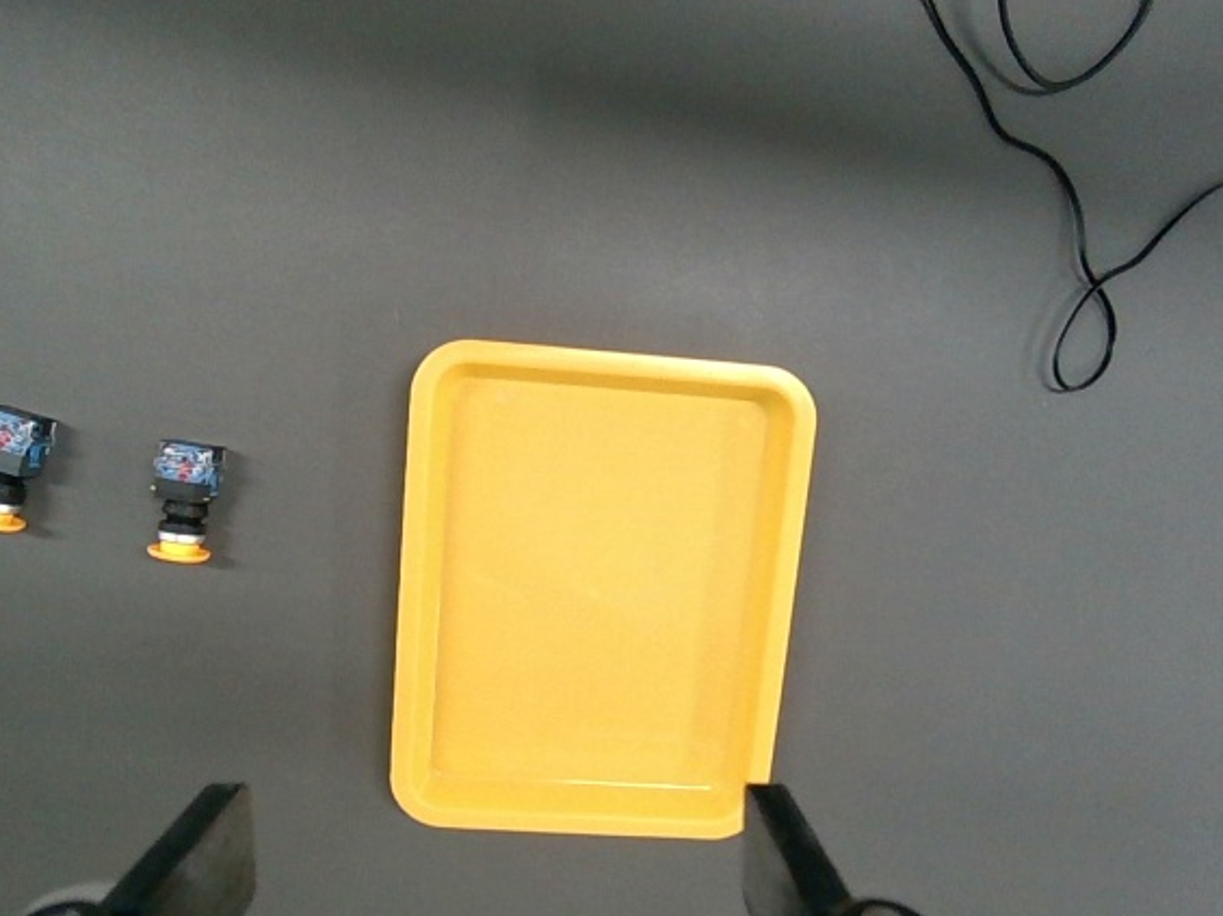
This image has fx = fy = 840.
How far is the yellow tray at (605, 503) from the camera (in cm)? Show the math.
Physical size ≈ 33.3 cm
Edge pixels: (583, 831), (617, 354)
Size in the image = sqrt((617 - 583)^2 + (831 - 354)^2) = 478 px
Distance = focal length * physical size / size in the image = 840 * 33.3 / 478 = 58.5 cm
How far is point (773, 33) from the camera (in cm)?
53.8
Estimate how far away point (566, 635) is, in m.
0.593
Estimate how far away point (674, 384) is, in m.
0.550
